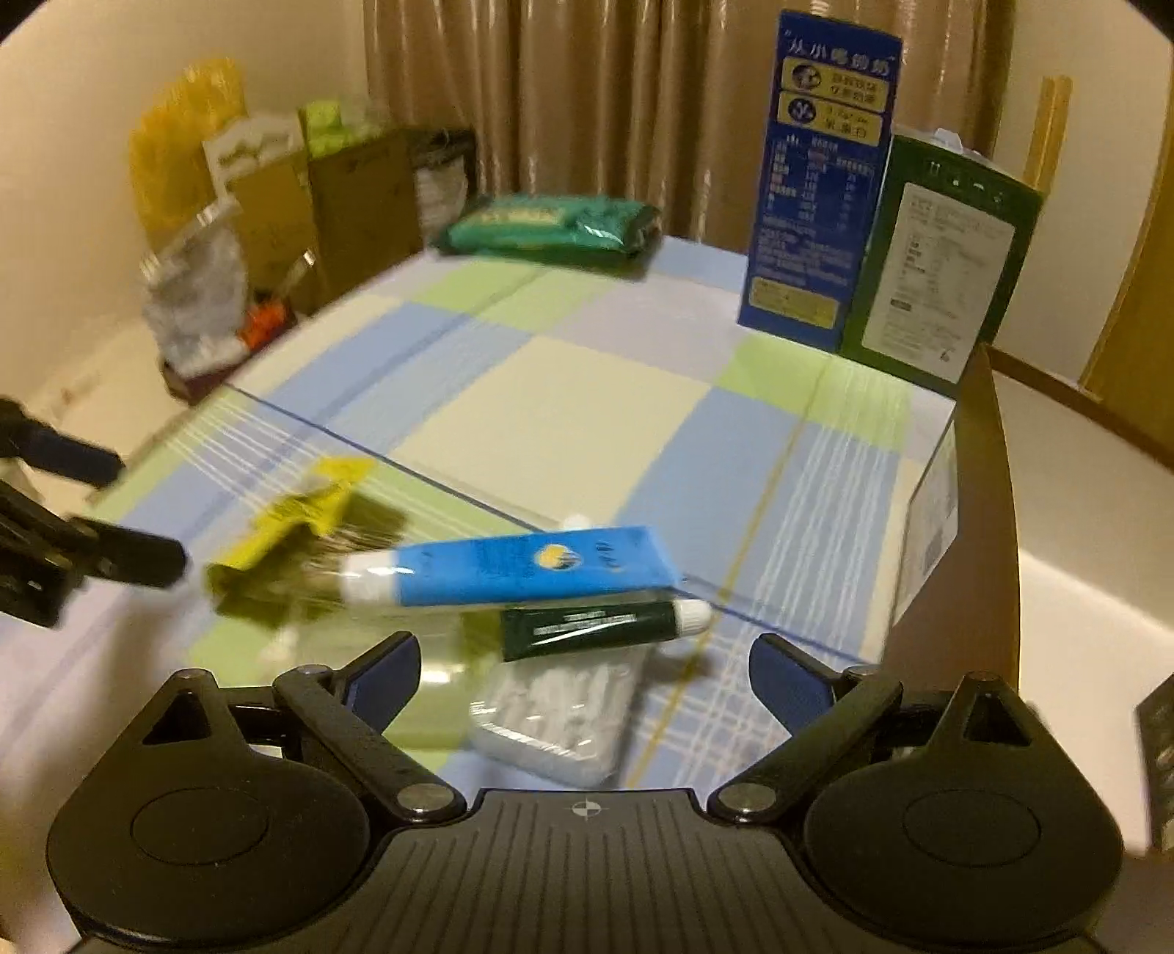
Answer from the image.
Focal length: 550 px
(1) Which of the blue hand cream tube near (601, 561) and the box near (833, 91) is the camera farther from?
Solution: the box
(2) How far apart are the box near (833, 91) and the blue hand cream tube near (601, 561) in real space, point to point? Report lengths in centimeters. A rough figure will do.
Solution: 36 cm
